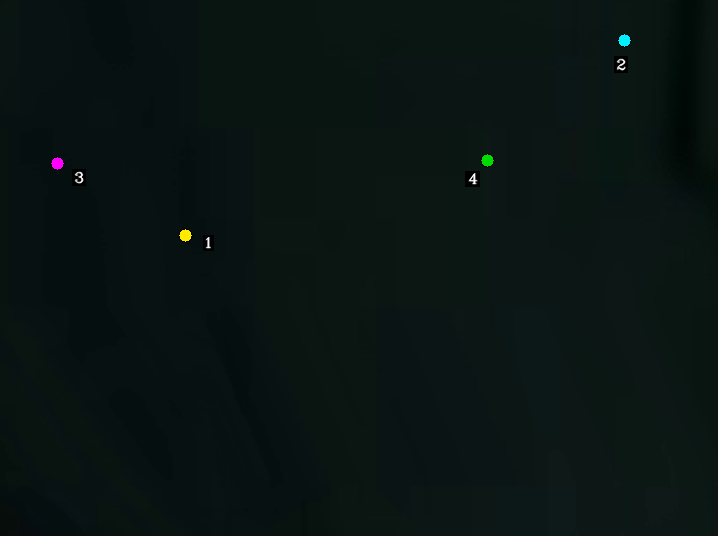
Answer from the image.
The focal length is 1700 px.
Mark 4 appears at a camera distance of 359 millimetres.
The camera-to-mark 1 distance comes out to 280 millimetres.
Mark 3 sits 258 millimetres from the camera.
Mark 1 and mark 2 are 174 millimetres apart.
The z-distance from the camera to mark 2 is 418 millimetres.
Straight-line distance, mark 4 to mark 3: 124 millimetres.
